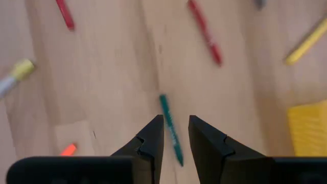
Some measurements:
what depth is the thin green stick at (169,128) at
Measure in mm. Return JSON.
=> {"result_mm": 195}
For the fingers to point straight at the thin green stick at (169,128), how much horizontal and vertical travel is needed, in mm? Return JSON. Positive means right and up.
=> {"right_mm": -2, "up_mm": -51}
